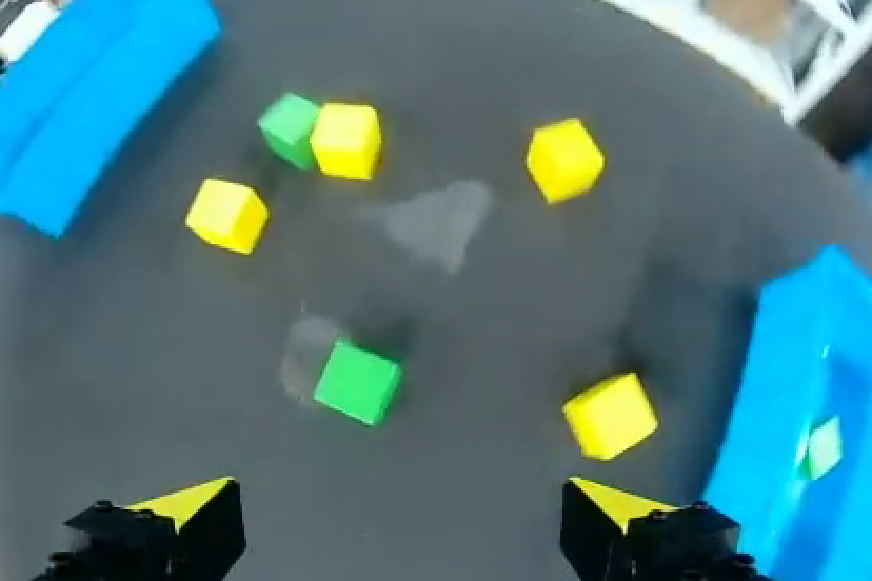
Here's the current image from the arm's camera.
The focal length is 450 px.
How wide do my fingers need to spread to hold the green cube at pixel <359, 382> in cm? 3.2 centimetres
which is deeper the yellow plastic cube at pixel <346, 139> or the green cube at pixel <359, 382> the yellow plastic cube
